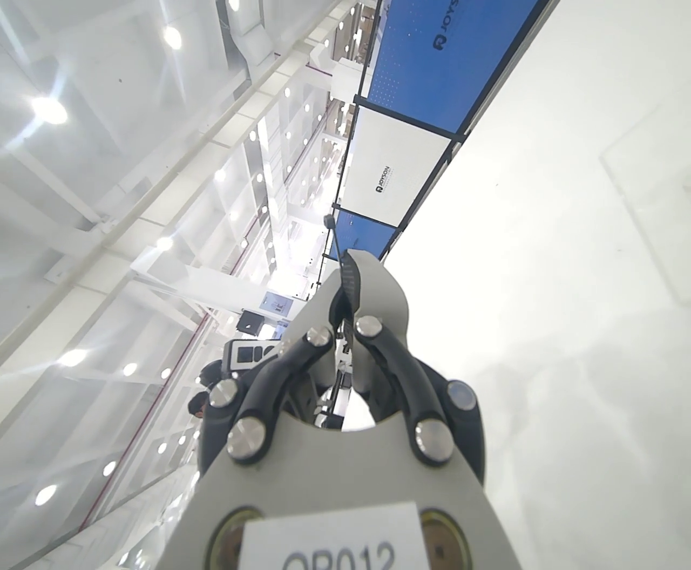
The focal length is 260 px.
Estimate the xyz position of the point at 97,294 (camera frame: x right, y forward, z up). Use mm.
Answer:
(-4881, 4604, -417)

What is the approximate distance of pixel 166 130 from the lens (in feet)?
18.064

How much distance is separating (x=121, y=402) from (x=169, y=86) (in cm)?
766.2

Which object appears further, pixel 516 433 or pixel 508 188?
pixel 508 188

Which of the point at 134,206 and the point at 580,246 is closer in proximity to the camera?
the point at 580,246

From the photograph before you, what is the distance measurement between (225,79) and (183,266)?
16.778 feet

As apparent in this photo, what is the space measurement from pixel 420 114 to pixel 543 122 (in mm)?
2282

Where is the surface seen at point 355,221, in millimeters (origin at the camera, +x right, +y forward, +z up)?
(89, 3295, 695)

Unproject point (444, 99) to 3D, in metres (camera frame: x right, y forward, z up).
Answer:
(0.785, 2.011, 1.435)

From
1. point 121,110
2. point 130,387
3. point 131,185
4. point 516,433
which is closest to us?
point 516,433

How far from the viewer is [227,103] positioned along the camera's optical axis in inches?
263.18

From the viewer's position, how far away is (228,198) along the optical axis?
701.3 cm

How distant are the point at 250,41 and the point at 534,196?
8849mm

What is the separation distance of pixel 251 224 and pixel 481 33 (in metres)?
7.484

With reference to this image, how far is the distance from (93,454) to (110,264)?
15.332ft

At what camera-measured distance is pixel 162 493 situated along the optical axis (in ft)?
21.584

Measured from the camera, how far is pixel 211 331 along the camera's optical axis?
7.797 meters

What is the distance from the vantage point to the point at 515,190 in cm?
26.5

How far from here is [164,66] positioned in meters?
5.010

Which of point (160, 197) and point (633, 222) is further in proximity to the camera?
point (160, 197)

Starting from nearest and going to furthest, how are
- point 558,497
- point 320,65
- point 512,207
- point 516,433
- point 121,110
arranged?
point 558,497
point 516,433
point 512,207
point 121,110
point 320,65

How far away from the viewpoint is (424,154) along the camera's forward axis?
7.877 feet

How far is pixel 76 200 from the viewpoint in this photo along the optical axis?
14.756ft
